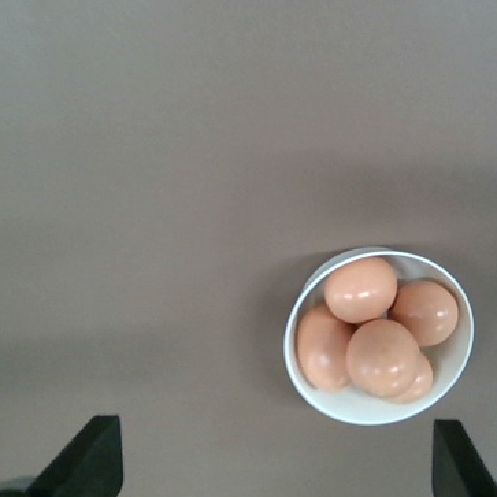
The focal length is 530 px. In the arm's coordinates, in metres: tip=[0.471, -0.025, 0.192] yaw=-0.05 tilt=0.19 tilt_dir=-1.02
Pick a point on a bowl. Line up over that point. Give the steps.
Bowl: pixel (375, 416)
Going straight down, the gripper lands at: (265, 252)
Gap right in the picture ≈ 0.066 m
Gap up in the picture ≈ -0.104 m
Picture right, in the arm's axes = (cos(yaw), sin(yaw)) = (cos(-0.05), sin(-0.05)) = (0.999, -0.050)
Picture up, in the arm's axes = (-sin(yaw), cos(yaw)) = (0.050, 0.999)
Move = gap right · picture right + gap up · picture up = 0.066 · (0.999, -0.050) + (-0.104) · (0.050, 0.999) = (0.061, -0.107) m
New position = tip + move = (0.471, -0.025) + (0.061, -0.107) = (0.532, -0.132) m
Length of the move = √(0.061² + (-0.107)²) = 0.123 m
Lined up to begin with (within 0.02 m)? 0.123 ≥ 0.02, so no
